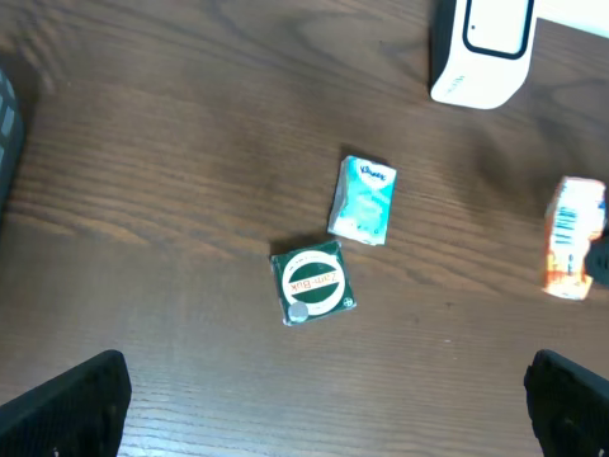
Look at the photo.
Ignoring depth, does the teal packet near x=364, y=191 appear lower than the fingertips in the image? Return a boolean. False
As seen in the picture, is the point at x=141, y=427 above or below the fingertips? Below
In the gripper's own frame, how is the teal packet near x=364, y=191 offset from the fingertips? 3.7 centimetres right, 6.4 centimetres down, 28.7 centimetres forward
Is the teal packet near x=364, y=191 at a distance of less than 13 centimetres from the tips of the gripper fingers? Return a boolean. False
